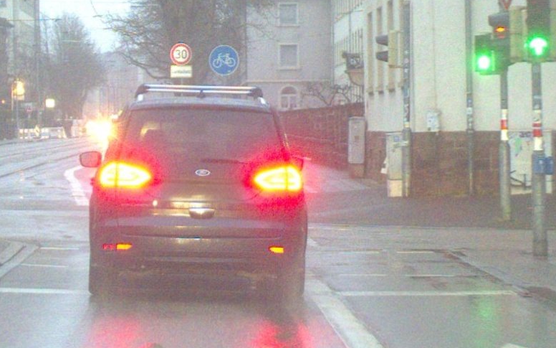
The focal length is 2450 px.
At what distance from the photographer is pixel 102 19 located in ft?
224

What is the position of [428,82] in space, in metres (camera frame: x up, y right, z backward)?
(1.52, 2.51, -40.95)

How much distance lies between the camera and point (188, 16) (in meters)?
68.4

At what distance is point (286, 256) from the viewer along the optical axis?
19789mm

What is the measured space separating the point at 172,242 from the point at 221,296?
1.46 meters

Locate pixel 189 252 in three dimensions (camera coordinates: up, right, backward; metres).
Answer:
(-0.62, -0.71, -19.73)

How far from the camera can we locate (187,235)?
19731mm

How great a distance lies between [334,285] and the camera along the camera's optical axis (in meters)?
19.8

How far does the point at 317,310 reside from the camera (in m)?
19.7

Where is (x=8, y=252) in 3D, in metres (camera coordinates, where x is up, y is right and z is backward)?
(-0.85, -2.95, -26.96)

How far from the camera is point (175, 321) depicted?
18.2 meters

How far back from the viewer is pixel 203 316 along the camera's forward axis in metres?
19.7

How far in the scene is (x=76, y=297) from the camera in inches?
816
